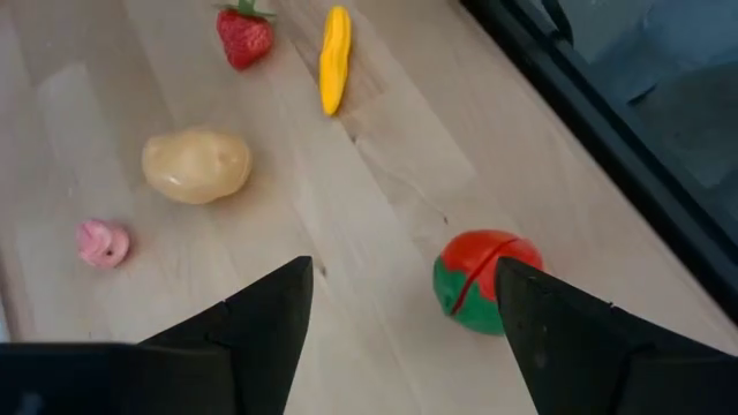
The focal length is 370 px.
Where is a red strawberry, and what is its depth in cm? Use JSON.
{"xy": [245, 28], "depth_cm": 21.5}
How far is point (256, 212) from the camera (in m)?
0.216
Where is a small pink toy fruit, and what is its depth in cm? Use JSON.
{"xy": [104, 241], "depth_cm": 21.6}
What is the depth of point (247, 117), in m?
0.231
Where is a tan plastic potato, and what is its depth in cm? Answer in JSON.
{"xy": [196, 160], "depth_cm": 19.3}
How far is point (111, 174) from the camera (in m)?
0.248
